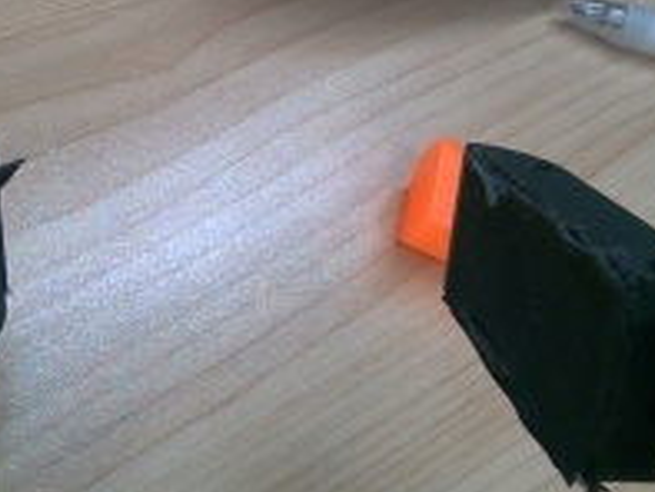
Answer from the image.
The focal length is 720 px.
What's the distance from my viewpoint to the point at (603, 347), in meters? 0.080 meters
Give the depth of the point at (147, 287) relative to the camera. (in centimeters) 12.9 centimeters
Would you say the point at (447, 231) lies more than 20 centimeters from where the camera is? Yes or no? No
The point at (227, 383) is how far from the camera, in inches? 5.0 inches
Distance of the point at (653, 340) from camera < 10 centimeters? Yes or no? Yes
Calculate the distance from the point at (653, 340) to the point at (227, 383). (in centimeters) 7.2 centimeters
